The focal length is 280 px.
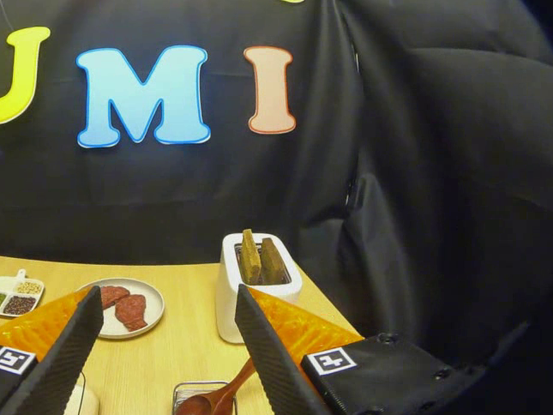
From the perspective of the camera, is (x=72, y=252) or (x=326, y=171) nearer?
(x=72, y=252)

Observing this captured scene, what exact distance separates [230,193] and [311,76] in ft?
1.856

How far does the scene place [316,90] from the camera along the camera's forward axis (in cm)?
91.8

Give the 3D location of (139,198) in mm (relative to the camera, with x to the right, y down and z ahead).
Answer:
(-386, -25, 714)

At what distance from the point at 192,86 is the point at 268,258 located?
1.905 ft

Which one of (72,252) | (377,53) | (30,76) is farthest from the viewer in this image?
(377,53)

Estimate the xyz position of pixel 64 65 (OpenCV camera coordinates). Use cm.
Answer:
(-54.6, -45.1, 49.4)

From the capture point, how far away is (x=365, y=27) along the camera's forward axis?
83.7 centimetres

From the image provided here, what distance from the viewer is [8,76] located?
40.4cm

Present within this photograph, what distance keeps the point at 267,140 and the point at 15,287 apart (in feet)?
2.857

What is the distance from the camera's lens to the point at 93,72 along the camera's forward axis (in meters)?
0.539

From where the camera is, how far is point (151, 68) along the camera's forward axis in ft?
2.056

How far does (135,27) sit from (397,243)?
45.25 inches

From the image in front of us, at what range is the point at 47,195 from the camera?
0.581 meters

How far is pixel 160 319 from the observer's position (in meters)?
0.499

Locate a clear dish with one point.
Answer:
[199,390]

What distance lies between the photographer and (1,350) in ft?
0.138

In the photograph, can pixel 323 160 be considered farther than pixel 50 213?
Yes
